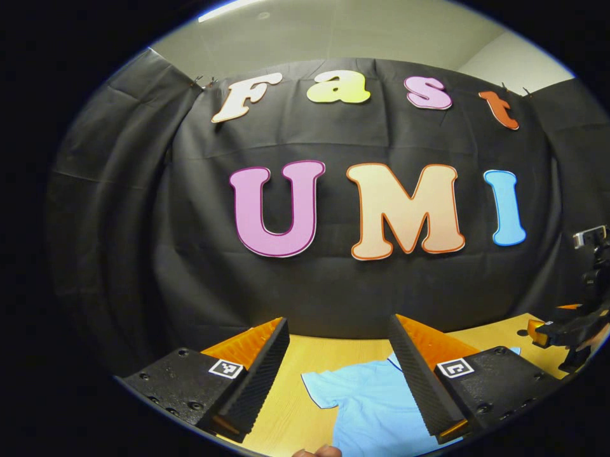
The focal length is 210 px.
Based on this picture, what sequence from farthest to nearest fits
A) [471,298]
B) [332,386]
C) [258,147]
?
[258,147]
[471,298]
[332,386]

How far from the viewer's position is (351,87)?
0.631 metres

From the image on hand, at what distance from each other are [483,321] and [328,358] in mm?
529

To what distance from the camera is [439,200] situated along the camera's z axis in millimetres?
469

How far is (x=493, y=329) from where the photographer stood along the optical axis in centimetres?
35.4

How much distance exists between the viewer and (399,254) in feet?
1.625

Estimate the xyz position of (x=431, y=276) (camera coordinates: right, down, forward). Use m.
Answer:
(0.345, 0.153, 0.470)

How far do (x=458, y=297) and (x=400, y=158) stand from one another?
51.0 cm

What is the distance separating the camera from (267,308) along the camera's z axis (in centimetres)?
59.5

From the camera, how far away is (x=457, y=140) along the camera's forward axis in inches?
18.57

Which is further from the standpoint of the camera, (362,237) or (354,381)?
(362,237)

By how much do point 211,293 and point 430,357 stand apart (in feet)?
2.376

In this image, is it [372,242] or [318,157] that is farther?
[318,157]

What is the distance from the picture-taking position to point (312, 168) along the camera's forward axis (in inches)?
21.74

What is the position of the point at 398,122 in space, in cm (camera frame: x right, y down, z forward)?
(30.1, -41.9, 55.4)

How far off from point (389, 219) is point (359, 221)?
8.3 cm

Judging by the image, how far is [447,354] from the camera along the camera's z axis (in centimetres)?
6.4

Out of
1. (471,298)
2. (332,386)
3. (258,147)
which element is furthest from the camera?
(258,147)

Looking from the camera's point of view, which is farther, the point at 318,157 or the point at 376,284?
the point at 318,157

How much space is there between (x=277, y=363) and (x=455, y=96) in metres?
1.033

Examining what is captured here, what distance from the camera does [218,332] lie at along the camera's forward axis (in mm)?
627

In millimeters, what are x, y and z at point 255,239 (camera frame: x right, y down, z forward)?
(-150, 37, 595)
